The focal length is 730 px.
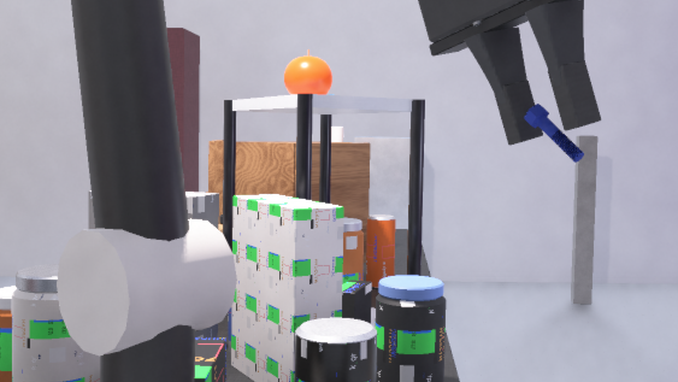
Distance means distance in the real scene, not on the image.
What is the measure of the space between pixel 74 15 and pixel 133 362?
238mm

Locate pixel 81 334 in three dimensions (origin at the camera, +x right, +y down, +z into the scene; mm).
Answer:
(-169, 94, 493)

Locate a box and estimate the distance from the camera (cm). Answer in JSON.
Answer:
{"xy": [282, 282], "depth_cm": 77.5}

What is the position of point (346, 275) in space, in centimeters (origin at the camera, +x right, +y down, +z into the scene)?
(1.2, 12.5, 108.8)

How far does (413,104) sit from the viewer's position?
1000 millimetres

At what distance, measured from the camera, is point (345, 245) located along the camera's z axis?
108.3 centimetres

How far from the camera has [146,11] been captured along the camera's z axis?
0.505 meters

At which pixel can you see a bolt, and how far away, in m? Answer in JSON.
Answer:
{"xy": [542, 122], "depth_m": 0.324}

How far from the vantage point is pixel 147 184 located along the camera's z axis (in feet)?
1.615

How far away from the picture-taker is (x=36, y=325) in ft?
2.194

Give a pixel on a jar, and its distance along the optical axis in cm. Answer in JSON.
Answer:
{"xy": [48, 364], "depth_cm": 67.2}

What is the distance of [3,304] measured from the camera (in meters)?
0.796

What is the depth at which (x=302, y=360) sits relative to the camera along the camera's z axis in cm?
64.3

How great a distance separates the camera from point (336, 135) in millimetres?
1566

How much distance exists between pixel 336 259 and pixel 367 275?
1.914 feet
